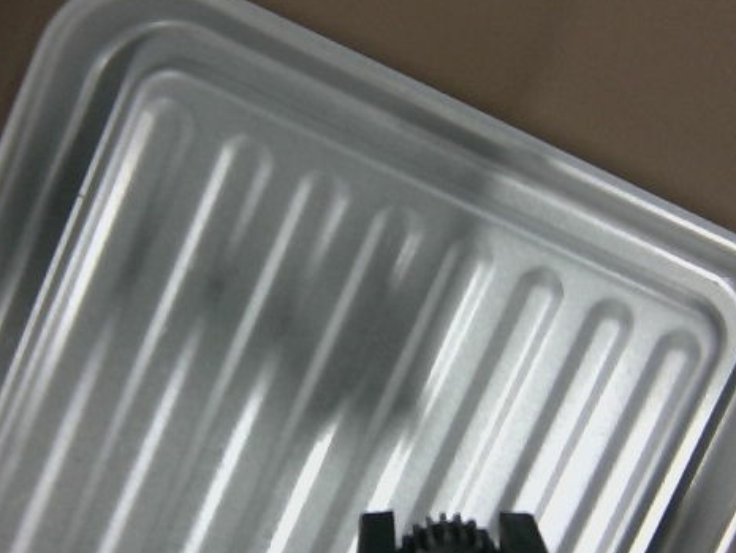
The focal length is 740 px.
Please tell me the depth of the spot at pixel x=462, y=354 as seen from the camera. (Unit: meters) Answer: 0.190
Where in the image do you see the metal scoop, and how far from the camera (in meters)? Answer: not in view
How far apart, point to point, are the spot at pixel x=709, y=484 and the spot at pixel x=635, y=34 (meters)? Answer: 0.120
